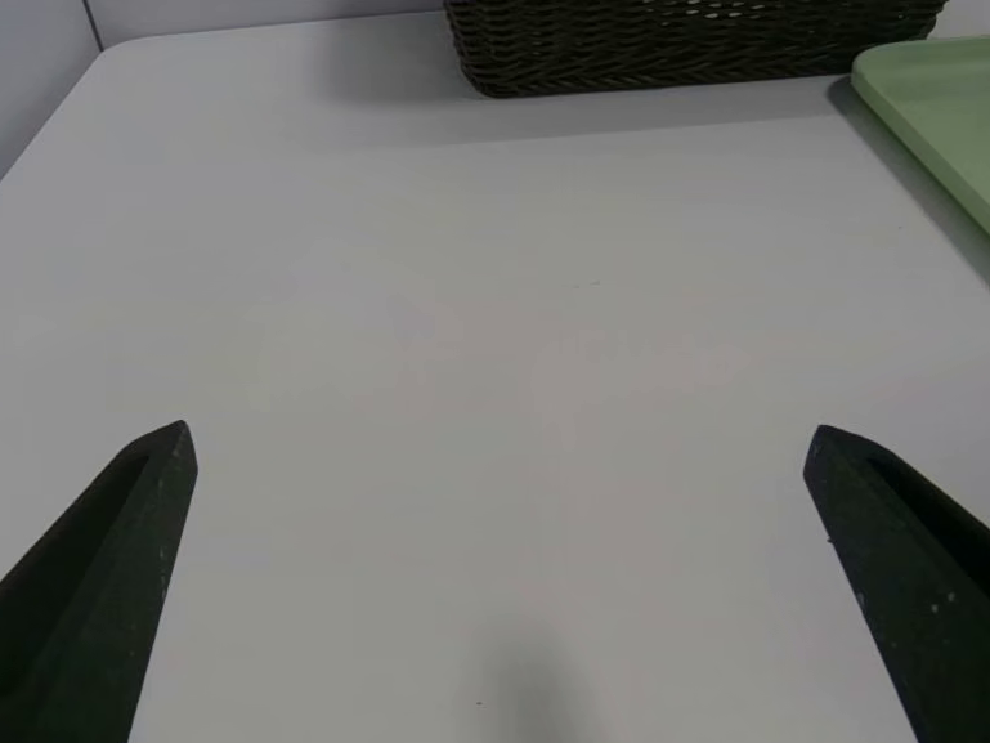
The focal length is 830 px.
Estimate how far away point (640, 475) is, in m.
0.243
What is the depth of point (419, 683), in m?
0.202
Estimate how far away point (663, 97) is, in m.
0.427
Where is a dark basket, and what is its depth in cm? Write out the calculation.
Position in the image: (541, 47)
Edges: (456, 48), (867, 48)
Span in pixels = 867 - 456 = 411 px
Physical span: about 20.9 cm
Distance from the camera = focal length * physical span / span in pixels = 830 * 20.9 / 411 = 42.2 cm
